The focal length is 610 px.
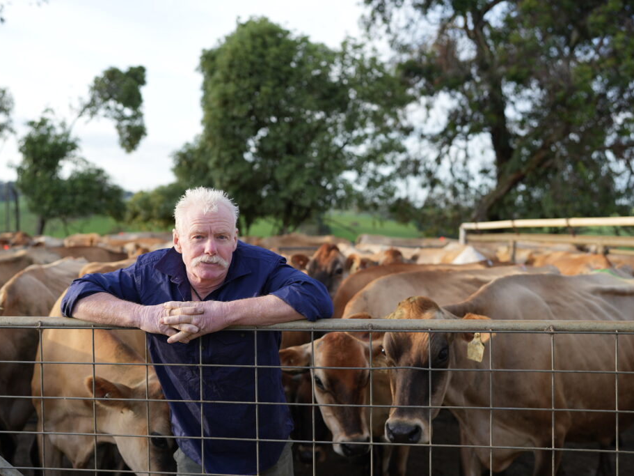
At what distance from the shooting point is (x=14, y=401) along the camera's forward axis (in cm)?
553

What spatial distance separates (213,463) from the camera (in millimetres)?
2957

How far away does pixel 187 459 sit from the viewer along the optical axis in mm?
3033

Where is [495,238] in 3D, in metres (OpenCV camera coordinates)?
(4.07, 0.02, 13.76)

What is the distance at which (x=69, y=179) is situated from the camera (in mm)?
33652

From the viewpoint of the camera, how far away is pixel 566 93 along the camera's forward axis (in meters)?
21.0

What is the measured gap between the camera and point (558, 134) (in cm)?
2220

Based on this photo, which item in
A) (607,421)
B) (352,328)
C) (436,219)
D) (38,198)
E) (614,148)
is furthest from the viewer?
(38,198)

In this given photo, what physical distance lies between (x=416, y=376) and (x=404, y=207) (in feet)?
75.8

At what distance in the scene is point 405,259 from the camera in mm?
10952

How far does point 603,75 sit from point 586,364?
1835cm

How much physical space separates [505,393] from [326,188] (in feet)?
71.8

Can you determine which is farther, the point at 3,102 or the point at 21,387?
the point at 3,102

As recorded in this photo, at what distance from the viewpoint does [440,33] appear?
24836 millimetres

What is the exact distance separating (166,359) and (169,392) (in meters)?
0.23

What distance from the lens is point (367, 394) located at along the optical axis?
473 centimetres

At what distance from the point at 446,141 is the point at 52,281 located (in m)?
20.3

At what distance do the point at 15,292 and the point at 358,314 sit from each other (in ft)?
12.4

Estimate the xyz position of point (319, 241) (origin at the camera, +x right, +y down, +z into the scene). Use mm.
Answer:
(87, 107, 18594)

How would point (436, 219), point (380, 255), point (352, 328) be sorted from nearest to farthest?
1. point (352, 328)
2. point (380, 255)
3. point (436, 219)

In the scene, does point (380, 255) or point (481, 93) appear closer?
point (380, 255)

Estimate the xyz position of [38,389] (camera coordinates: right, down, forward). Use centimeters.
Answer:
(-219, 119, 480)

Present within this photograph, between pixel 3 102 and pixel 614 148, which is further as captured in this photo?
pixel 3 102
